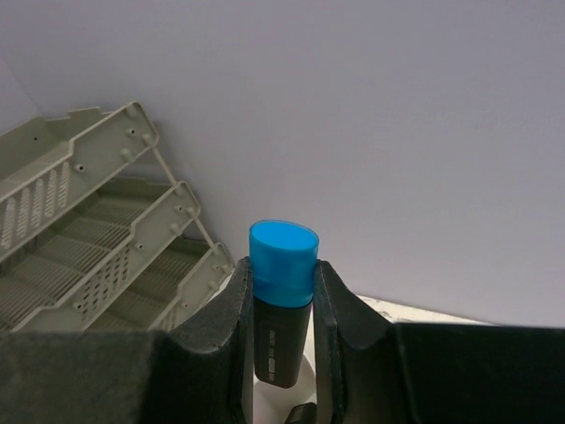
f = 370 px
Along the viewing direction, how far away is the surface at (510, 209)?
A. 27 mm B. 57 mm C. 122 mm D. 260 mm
D. 260 mm
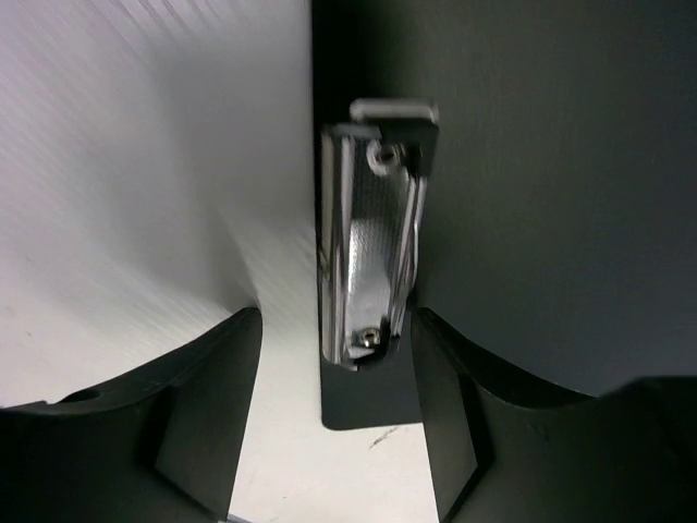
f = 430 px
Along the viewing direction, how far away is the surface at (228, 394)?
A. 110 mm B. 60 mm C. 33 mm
A. 110 mm
